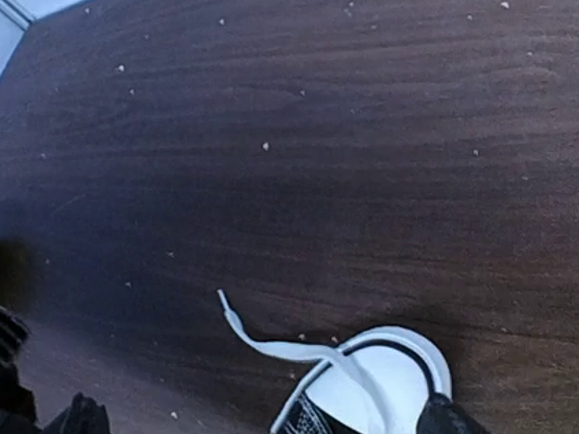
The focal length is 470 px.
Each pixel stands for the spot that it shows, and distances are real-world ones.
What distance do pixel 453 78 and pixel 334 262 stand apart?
15.6 centimetres

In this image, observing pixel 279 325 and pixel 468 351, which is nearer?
pixel 468 351

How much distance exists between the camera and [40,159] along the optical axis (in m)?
0.501

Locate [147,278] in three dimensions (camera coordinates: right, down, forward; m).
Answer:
(-0.113, 0.050, 0.359)

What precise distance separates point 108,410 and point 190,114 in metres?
0.266

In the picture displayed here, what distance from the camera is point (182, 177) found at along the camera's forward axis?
1.260ft

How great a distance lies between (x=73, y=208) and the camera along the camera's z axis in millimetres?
433

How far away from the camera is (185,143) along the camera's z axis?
39.9 centimetres

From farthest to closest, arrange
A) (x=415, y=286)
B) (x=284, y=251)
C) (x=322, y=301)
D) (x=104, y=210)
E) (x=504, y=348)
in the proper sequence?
1. (x=104, y=210)
2. (x=284, y=251)
3. (x=322, y=301)
4. (x=415, y=286)
5. (x=504, y=348)

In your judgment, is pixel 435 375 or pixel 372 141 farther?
pixel 372 141

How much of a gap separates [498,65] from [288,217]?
18.8 centimetres

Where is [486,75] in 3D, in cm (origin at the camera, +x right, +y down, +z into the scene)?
(14.2, -9.7, 30.0)

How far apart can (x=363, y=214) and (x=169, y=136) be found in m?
0.206

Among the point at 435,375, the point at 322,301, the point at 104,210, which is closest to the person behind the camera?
the point at 435,375

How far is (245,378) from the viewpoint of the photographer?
29.3 centimetres

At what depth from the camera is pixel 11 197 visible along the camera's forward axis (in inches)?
19.69

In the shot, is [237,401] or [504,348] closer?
[504,348]

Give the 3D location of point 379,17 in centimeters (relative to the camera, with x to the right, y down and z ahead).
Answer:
(7.8, -16.6, 36.1)

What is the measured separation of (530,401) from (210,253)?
0.240 metres

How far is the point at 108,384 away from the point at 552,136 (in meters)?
0.368

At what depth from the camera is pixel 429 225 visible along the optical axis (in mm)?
282

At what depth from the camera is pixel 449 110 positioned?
0.994ft

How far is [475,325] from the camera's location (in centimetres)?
24.7
